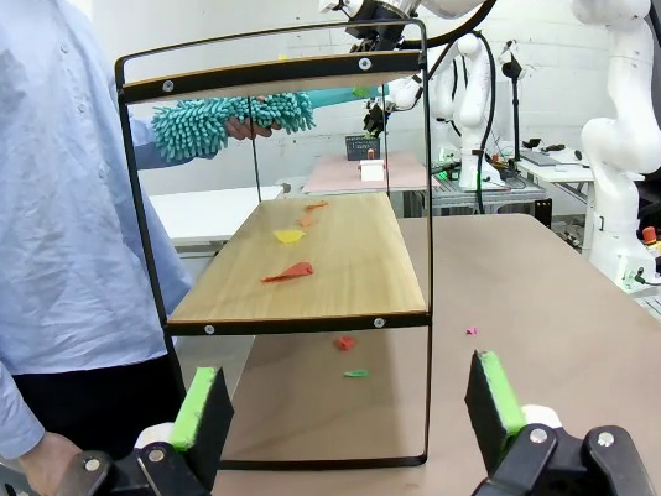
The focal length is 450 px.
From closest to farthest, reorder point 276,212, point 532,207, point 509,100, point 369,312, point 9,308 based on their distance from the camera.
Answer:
point 369,312, point 9,308, point 276,212, point 532,207, point 509,100

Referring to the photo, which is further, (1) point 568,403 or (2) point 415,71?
(1) point 568,403

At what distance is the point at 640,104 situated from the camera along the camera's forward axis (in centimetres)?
76.4

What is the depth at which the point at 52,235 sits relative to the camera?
399 mm

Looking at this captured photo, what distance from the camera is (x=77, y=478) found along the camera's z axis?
8.3 centimetres

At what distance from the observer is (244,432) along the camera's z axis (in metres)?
0.432

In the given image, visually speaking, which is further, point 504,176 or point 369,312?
point 504,176

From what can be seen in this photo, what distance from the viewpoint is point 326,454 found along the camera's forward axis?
1.303 ft

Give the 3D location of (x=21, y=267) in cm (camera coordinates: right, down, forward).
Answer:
(-30.4, 2.2, 36.9)

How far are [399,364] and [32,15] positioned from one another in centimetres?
60.3

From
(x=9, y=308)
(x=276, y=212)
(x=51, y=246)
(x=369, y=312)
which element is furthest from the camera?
(x=276, y=212)

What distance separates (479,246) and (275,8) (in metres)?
3.085

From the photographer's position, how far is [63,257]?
41.1 centimetres

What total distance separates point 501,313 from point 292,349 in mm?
309

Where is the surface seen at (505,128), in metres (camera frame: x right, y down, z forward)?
(1.294, -0.873, 3.051)

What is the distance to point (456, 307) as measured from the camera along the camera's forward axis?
656 millimetres

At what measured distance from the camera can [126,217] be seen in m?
0.527

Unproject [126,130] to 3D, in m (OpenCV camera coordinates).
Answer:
(-0.142, -0.082, 0.284)

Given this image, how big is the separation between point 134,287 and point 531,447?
50.3 cm

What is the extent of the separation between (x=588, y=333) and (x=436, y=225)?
538mm

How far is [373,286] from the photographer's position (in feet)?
1.202

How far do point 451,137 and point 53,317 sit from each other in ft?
8.945

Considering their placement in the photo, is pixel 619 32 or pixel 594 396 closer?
pixel 594 396
